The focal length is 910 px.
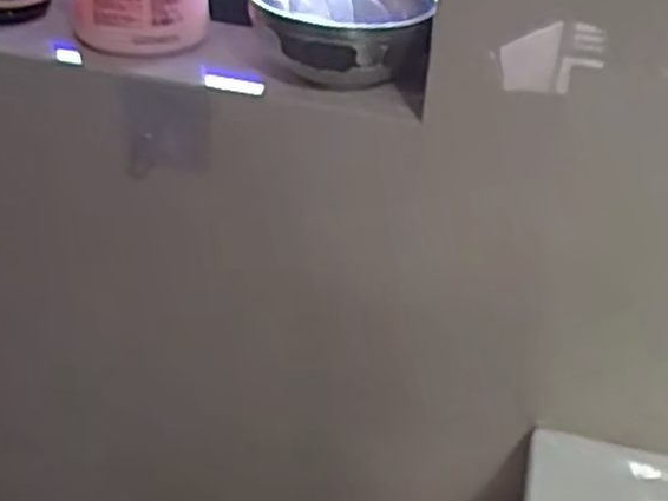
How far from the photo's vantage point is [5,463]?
0.991 metres

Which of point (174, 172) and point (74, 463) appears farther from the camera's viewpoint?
point (74, 463)

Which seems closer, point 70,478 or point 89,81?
point 89,81

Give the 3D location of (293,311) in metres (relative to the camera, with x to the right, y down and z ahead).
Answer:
(-0.037, 0.055, 0.825)

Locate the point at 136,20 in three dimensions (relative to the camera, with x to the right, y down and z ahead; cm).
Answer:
(-14.3, -16.6, 65.7)

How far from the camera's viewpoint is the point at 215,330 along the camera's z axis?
2.813 feet

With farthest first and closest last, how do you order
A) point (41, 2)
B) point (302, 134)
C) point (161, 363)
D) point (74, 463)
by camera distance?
1. point (74, 463)
2. point (161, 363)
3. point (41, 2)
4. point (302, 134)

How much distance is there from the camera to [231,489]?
3.257ft

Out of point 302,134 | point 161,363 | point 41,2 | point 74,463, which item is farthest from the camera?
point 74,463

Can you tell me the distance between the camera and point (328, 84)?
64.0cm

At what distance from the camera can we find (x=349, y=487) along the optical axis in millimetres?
969

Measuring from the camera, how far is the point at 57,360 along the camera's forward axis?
91.0cm

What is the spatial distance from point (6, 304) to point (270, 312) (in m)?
0.256

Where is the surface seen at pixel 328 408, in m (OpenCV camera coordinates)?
(-0.005, 0.157, 0.914)

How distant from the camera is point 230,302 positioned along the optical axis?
32.47 inches

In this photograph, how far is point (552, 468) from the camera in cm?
67.3

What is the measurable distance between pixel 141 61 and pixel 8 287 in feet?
0.963

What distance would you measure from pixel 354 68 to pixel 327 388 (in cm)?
37.4

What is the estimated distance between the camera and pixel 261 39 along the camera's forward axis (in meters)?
0.625

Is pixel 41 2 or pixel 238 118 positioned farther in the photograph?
pixel 41 2

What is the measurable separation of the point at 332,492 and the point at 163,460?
0.599 ft

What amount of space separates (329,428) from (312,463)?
0.055m

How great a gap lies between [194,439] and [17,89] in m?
0.434
